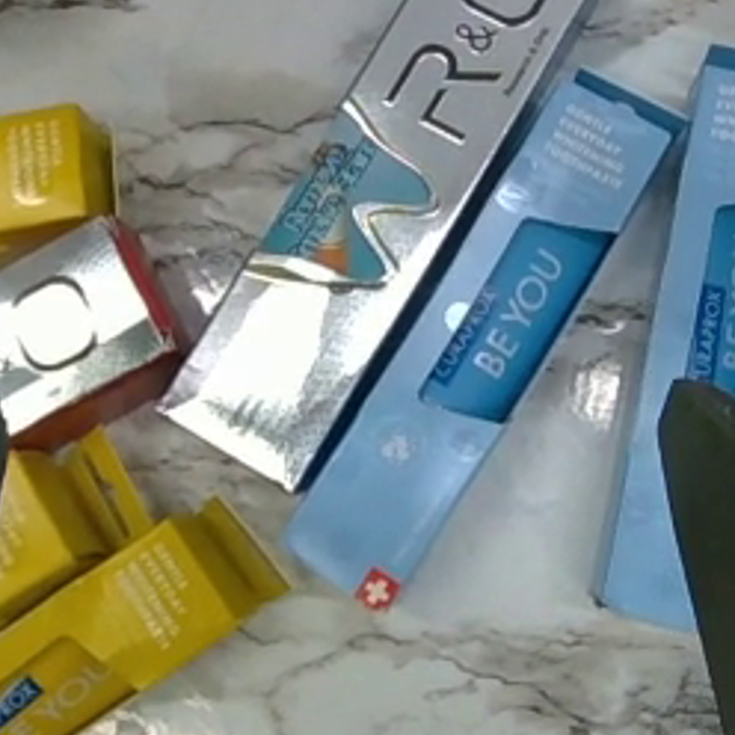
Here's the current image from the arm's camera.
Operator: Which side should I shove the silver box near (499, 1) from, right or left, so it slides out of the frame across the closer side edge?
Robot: Left
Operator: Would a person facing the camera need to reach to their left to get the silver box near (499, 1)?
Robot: Yes
